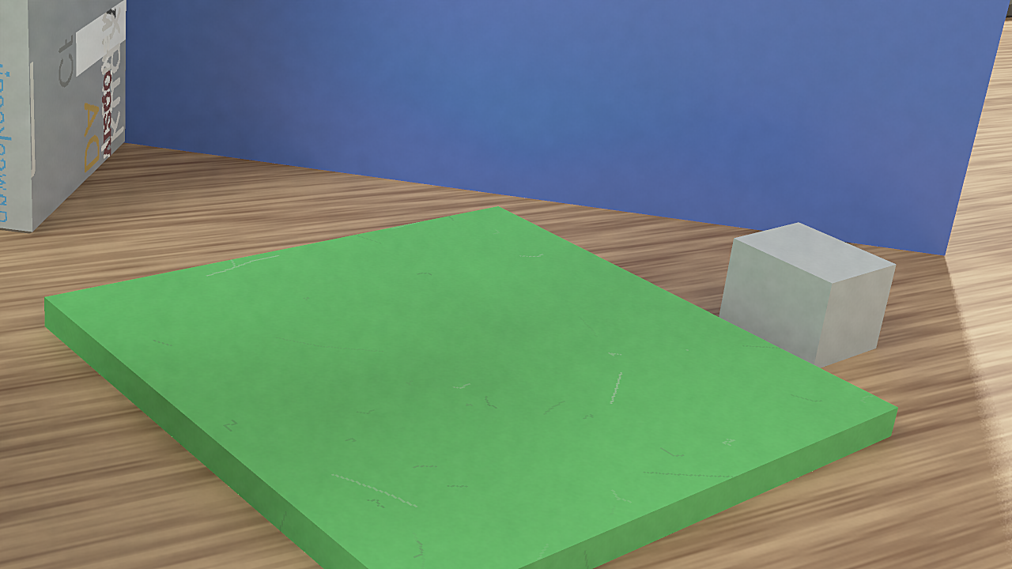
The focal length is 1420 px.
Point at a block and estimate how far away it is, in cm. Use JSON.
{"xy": [806, 292], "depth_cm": 26.3}
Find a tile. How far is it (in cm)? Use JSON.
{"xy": [462, 395], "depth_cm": 22.9}
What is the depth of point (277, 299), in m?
0.254
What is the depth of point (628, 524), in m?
0.200
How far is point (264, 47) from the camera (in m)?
0.326
